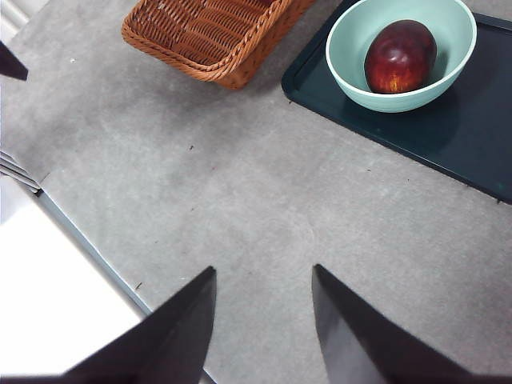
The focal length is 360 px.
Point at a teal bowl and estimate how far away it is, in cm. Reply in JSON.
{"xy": [345, 47], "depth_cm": 34.2}
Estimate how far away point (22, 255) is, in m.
0.42
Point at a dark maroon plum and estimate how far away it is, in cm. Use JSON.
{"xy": [400, 57], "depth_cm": 29.8}
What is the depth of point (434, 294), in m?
0.27
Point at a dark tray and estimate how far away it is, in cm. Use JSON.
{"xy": [448, 136], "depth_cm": 31.7}
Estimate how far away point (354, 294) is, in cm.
9.9
